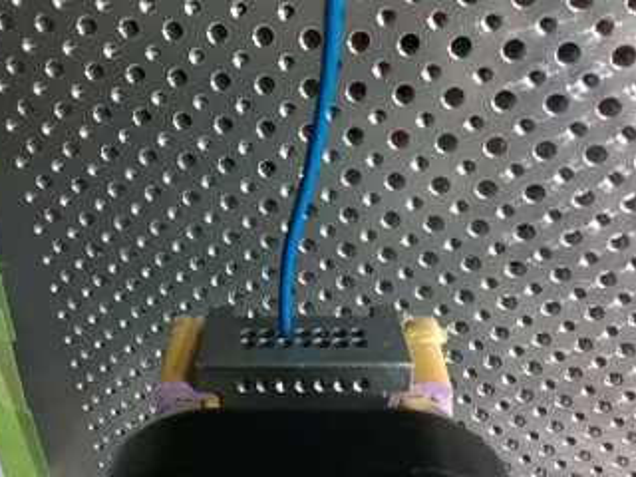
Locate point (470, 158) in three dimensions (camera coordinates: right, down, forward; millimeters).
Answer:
(66, -35, 264)

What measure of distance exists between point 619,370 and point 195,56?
0.257 meters

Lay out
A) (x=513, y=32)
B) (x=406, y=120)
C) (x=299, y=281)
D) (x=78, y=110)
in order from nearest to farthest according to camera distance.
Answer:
(x=513, y=32) → (x=406, y=120) → (x=78, y=110) → (x=299, y=281)

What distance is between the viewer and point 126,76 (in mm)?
272

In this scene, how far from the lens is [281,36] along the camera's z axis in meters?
0.251

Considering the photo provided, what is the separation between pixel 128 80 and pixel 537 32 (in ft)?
0.573

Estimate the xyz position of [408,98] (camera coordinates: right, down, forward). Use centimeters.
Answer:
(3.9, -6.0, 26.0)

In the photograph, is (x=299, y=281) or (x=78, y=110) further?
(x=299, y=281)

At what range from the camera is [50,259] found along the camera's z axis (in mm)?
341

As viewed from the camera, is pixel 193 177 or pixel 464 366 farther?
pixel 464 366

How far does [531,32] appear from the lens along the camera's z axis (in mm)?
235

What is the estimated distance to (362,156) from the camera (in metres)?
0.272

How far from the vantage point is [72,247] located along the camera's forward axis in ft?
1.083

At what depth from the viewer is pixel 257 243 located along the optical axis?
0.307m

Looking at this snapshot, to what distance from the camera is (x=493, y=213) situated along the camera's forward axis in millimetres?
276

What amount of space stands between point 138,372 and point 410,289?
0.188m

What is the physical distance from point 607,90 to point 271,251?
0.166 m
